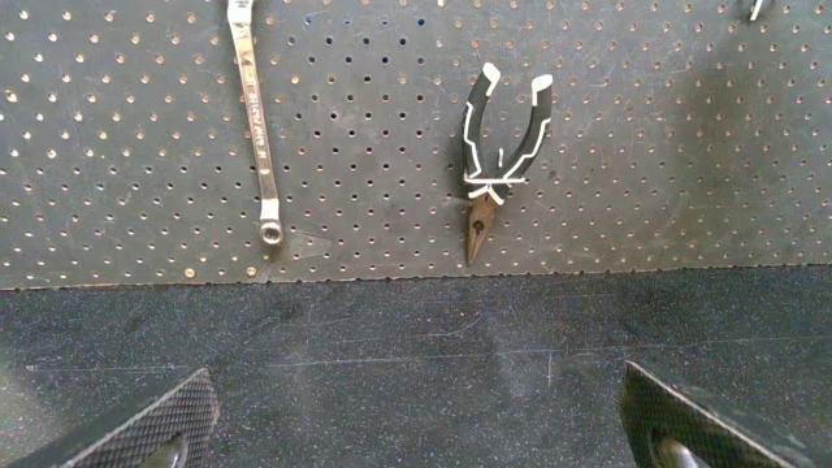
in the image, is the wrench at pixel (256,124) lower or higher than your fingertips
Higher
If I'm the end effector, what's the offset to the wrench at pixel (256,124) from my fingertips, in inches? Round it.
Left 5 in, up 0 in, forward 9 in
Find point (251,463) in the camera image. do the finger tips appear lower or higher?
Higher
